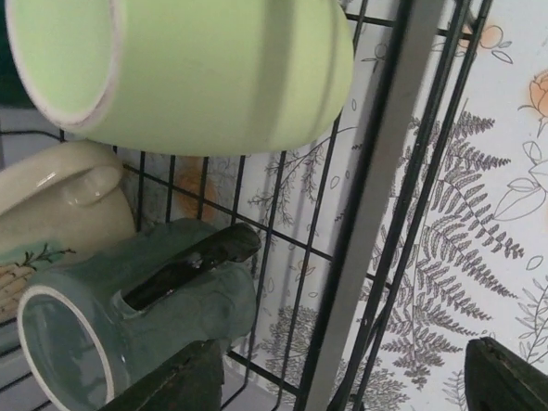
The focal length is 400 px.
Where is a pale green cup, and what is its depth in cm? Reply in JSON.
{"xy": [190, 69], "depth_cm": 11.5}
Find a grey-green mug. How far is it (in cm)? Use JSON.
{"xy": [209, 314], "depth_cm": 20.7}
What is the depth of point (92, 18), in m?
0.109
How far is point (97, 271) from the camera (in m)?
0.180
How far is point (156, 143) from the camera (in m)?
0.131
